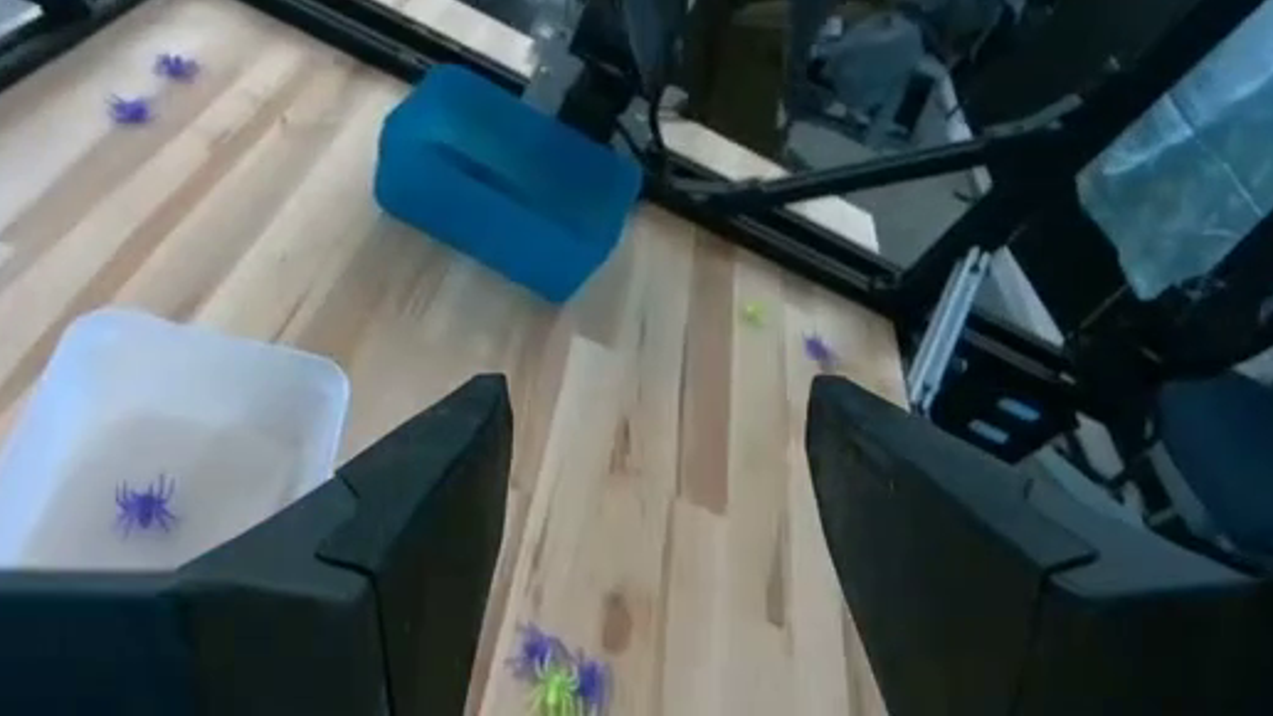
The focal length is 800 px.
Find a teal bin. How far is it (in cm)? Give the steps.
Pixel: (477, 188)
Edge pixels: (388, 119), (615, 244)
Size in the image = √((615 - 388)² + (244 - 119)²) = 259 px
True size ≈ 18.1 cm
Distance from the camera = focal length × true size / size in the image = 800 × 18.1 / 259 = 55.9 cm
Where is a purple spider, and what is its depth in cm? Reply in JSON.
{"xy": [141, 504], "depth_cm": 37.8}
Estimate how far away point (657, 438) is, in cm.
55.6
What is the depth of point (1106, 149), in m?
0.648
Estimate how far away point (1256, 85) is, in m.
2.268
